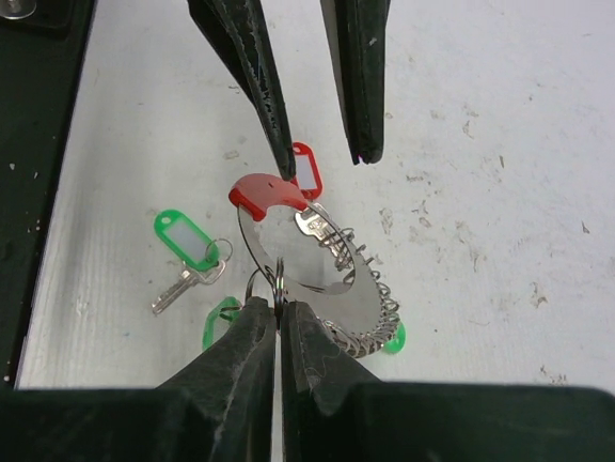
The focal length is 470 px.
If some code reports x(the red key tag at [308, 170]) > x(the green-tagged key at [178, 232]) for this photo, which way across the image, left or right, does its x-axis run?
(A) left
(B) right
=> B
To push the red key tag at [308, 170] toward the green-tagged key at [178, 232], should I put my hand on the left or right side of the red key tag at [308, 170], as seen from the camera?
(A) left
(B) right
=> B
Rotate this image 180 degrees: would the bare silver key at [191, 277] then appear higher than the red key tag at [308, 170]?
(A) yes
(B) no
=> A
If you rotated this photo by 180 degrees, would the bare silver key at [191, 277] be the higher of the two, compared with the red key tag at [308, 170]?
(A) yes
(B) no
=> A
